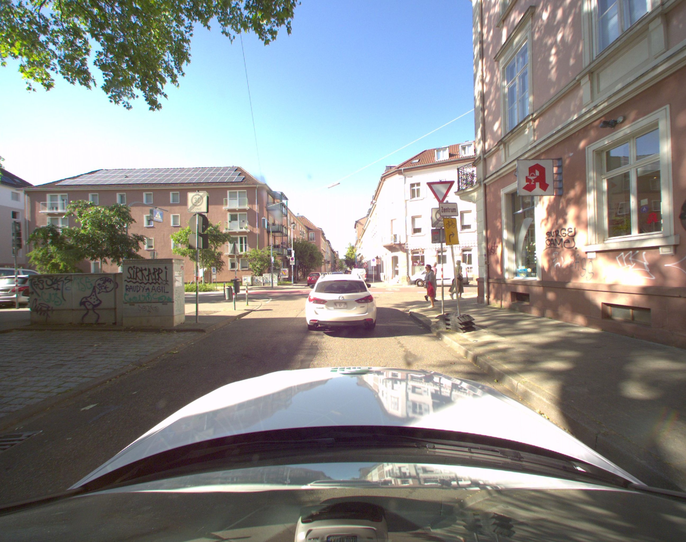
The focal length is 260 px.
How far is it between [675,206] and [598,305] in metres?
2.01

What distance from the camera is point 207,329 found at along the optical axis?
22.7ft

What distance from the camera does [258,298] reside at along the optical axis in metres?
14.5

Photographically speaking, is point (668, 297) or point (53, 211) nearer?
point (668, 297)

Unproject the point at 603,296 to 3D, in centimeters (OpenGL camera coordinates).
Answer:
(488, -52, -491)

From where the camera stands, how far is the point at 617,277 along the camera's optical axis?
4700 mm

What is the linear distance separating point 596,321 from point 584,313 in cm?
32

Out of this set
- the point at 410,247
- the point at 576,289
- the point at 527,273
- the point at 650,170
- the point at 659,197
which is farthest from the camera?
the point at 410,247

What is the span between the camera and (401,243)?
90.7 feet

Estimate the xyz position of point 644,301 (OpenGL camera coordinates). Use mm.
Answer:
(4895, -517, -4229)

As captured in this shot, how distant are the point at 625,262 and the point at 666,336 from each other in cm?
130

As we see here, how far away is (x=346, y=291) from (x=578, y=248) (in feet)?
16.6

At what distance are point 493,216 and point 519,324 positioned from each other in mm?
4174

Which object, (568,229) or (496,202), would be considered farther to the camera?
(496,202)

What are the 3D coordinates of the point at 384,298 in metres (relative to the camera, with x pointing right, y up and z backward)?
(1.93, -1.51, -13.29)

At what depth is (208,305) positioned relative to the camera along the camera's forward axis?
11.3m

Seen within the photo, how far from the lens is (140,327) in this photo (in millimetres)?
6991

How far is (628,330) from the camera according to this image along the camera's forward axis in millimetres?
4454

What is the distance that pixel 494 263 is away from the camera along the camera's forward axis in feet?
28.2

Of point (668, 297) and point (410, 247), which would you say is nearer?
point (668, 297)

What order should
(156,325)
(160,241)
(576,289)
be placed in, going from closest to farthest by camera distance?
(576,289), (156,325), (160,241)

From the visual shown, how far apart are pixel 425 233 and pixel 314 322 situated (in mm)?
23204

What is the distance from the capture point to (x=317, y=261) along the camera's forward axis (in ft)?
140
